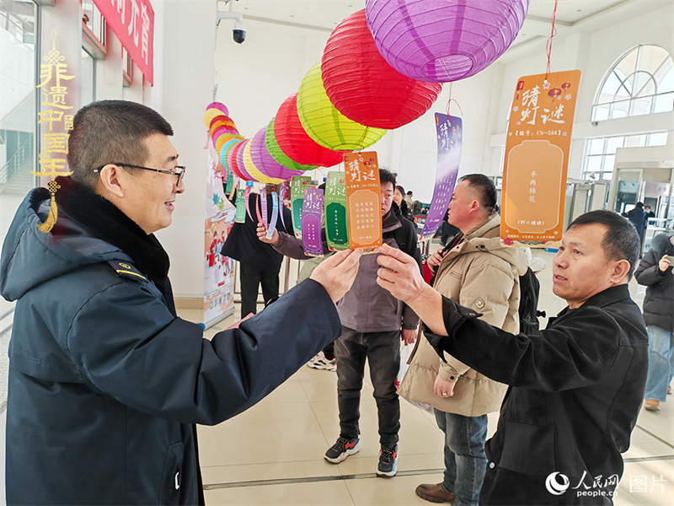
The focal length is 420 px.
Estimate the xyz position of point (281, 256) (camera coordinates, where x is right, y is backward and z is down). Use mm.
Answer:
(-512, -3916, 35)

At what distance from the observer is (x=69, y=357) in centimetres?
87

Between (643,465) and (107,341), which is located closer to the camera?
(107,341)

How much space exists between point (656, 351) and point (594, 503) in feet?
9.57

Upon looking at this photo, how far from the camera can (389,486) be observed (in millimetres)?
2393

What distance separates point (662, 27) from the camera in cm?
1108

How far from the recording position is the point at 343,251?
1104mm

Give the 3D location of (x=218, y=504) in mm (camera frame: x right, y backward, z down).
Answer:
(-599, -2139, 1273)

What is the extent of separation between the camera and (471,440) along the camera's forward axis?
6.64ft

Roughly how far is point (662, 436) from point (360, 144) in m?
3.30

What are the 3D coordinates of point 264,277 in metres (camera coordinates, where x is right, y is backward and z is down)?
(-0.70, -4.04, 0.23)

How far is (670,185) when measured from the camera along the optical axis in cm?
941

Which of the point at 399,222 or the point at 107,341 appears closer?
the point at 107,341

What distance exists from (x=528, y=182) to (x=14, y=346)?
4.04 feet

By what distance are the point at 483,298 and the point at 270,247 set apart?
244 cm

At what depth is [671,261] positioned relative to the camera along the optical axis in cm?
319

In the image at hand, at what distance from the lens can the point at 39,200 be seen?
1.02 m

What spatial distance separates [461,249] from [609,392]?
909 mm

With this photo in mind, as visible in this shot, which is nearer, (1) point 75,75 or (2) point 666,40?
(1) point 75,75

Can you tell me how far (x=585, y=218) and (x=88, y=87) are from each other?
10.9 ft

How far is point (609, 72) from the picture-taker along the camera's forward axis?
12812mm

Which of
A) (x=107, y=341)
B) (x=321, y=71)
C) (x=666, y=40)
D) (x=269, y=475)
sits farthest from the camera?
(x=666, y=40)

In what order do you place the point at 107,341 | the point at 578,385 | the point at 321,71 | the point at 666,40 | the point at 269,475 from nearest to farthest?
the point at 107,341 → the point at 578,385 → the point at 321,71 → the point at 269,475 → the point at 666,40
